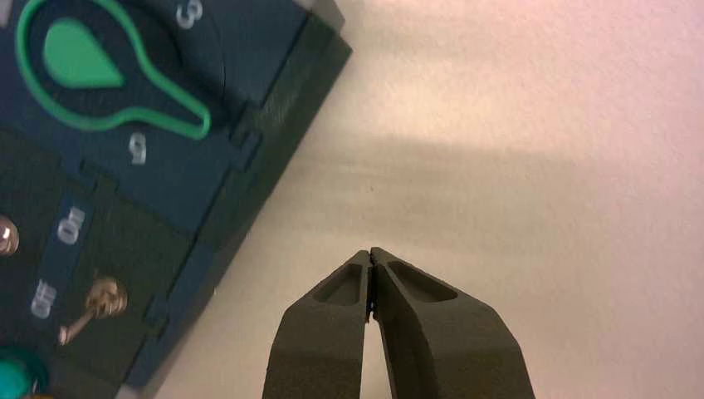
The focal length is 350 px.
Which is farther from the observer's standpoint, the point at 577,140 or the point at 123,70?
the point at 577,140

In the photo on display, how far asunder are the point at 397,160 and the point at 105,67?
0.15 metres

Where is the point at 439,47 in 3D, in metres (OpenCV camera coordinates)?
(0.050, -0.084, 0.199)

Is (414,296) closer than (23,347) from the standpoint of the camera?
Yes

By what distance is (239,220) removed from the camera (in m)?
0.15

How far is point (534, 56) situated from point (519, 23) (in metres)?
0.02

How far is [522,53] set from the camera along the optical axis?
19.6 cm

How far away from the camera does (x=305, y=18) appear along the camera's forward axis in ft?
0.41

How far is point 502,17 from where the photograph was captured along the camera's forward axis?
191 mm

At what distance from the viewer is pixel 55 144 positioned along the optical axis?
0.477 ft

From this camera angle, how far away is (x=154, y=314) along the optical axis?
16.7cm

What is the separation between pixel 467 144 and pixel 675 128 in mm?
116

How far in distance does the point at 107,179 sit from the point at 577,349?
304 millimetres

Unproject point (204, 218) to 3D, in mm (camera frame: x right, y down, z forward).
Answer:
(-62, 9, 150)

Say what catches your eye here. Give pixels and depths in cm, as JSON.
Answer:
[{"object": "box", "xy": [166, 190], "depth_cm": 14.8}]

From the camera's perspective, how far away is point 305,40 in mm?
130

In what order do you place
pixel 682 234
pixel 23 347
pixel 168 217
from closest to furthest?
1. pixel 168 217
2. pixel 23 347
3. pixel 682 234

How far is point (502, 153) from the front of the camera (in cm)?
21.3
